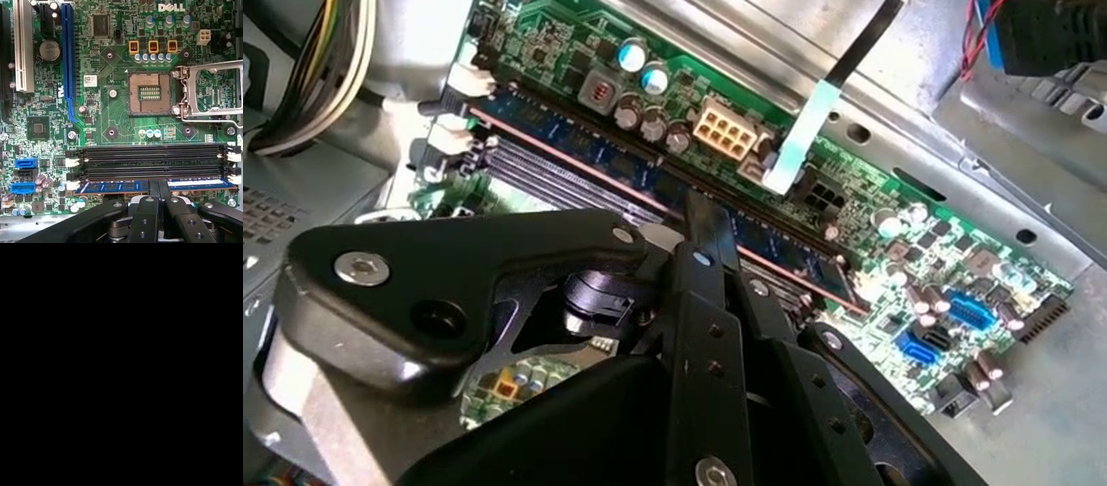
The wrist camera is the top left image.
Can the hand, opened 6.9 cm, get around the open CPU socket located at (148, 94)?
Yes
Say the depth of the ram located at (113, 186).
About 176 mm
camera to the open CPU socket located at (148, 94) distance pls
About 196 mm
